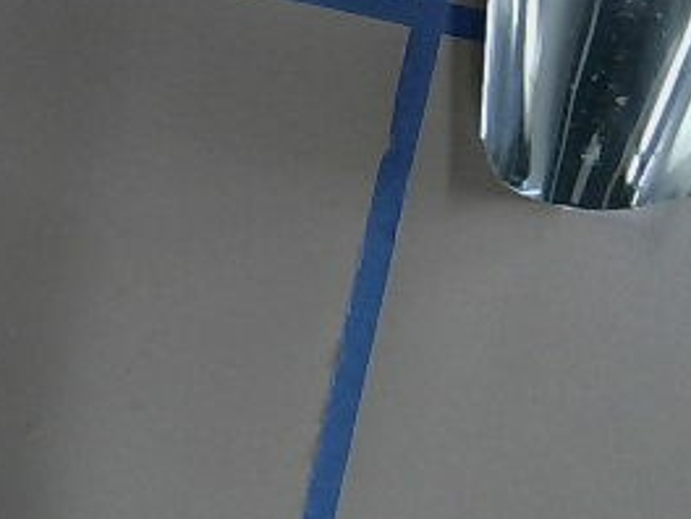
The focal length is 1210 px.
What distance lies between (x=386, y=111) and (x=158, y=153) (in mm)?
73

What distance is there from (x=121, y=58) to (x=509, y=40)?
0.389ft

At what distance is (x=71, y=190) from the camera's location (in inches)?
14.52

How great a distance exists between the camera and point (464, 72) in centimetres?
38.5

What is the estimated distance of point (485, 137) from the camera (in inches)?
14.82

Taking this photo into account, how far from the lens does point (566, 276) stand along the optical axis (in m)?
0.39

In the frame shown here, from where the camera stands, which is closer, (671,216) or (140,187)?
(140,187)

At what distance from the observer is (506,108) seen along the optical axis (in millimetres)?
373

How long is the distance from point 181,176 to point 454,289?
92 mm

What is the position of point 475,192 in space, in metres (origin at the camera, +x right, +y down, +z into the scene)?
(0.040, -0.021, 0.388)

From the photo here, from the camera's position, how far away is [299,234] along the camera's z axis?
38.0 centimetres

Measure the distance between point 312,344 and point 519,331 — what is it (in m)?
0.07

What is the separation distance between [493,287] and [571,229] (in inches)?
1.21

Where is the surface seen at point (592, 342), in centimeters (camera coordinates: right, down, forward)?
(7.6, 2.5, 39.5)

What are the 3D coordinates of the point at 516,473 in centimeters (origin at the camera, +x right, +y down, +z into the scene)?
(5.2, 6.6, 39.4)

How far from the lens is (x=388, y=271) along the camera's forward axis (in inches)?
15.15

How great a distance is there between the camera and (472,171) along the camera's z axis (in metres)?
0.39

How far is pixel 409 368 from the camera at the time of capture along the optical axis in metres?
0.39

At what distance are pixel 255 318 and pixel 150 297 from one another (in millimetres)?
33
